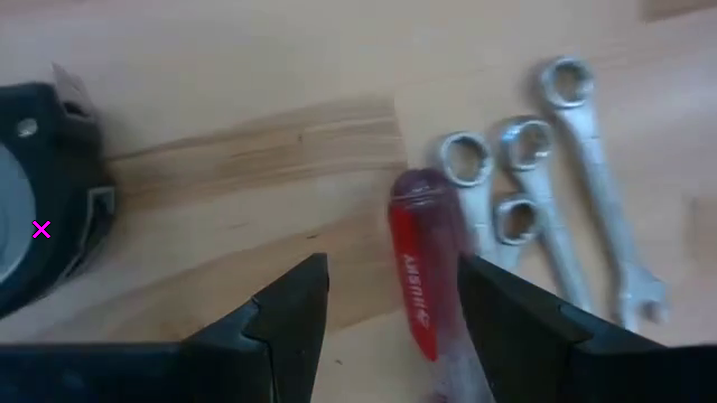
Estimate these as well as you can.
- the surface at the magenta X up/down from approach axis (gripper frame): 0.02 m up
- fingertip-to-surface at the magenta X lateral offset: 0.09 m to the left
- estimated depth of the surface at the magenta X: 0.09 m
